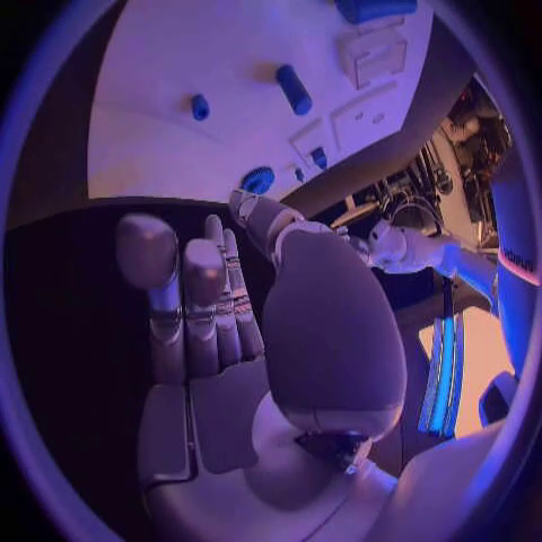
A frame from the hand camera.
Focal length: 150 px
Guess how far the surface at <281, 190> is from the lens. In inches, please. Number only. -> 13.1
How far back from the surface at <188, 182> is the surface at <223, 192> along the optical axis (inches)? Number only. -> 2.7
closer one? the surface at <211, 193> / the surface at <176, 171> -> surface at <176, 171>
